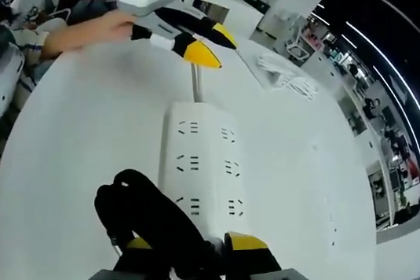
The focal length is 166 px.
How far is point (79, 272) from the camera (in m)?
0.108
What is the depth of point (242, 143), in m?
0.241
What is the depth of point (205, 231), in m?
0.143
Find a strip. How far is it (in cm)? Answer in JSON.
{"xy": [203, 170], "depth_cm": 17.0}
